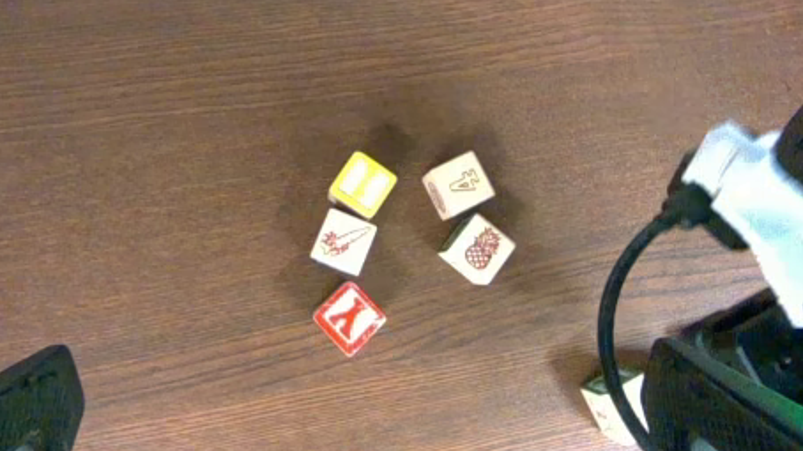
> how wide the yellow-faced cube is, in mm?
Approximately 30 millimetres.
